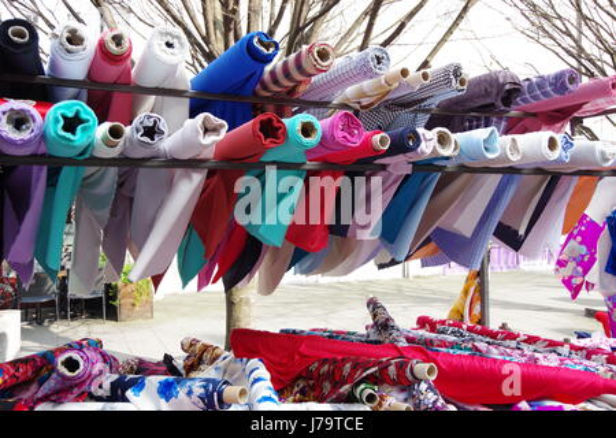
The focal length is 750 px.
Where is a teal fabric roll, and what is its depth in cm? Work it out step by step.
Pixel: (62, 179)
Opposite edges: (47, 273), (75, 100)
Size in the image = sqrt((75 - 47)^2 + (273 - 100)^2) = 175 px
Actual size ≈ 50.4 cm
Depth = focal length * actual size / size in the image = 750 * 50.4 / 175 = 216.0 cm
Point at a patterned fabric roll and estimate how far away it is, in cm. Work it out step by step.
Pixel: (416, 100)
Opposite edges: (366, 127), (464, 74)
Size in the image = sqrt((464 - 366)^2 + (127 - 74)^2) = 111 px
Actual size ≈ 39.9 cm
Depth = focal length * actual size / size in the image = 750 * 39.9 / 111 = 269.6 cm
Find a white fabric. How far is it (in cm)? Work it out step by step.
Pixel: (177, 195)
Opposite edges: (145, 277), (208, 114)
Size in the image = sqrt((208 - 145)^2 + (277 - 114)^2) = 175 px
Actual size ≈ 55.3 cm
Depth = focal length * actual size / size in the image = 750 * 55.3 / 175 = 237.0 cm
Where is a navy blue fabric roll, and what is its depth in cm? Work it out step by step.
Pixel: (234, 78)
Opposite edges: (193, 117), (266, 34)
Size in the image = sqrt((266 - 193)^2 + (117 - 34)^2) = 111 px
Actual size ≈ 35.4 cm
Depth = focal length * actual size / size in the image = 750 * 35.4 / 111 = 239.2 cm
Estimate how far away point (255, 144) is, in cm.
223.2
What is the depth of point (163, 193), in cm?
242.4
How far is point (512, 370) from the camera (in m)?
2.655
